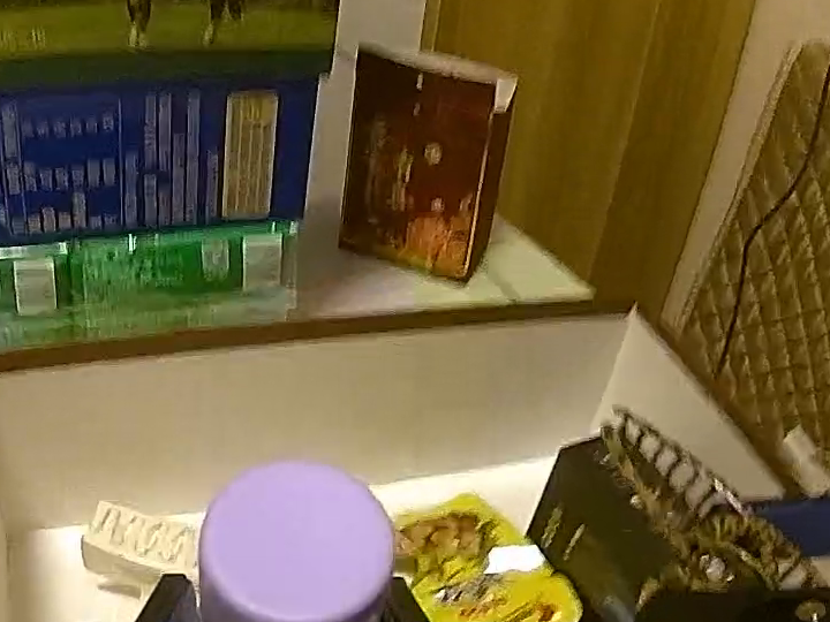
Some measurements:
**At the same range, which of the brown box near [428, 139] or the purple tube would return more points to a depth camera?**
The brown box.

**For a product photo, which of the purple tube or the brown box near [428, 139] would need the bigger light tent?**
The brown box.

